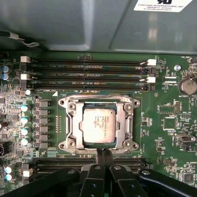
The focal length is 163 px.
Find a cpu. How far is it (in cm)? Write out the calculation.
Pixel: (100, 125)
Edge pixels: (79, 125), (114, 125)
Apparent size = 114 - 79 = 35 px
Real size: about 4.4 cm
Distance = focal length * real size / apparent size = 163 * 4.4 / 35 = 20.5 cm
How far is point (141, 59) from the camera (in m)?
0.207
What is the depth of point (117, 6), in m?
0.100
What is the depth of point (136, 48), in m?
0.193
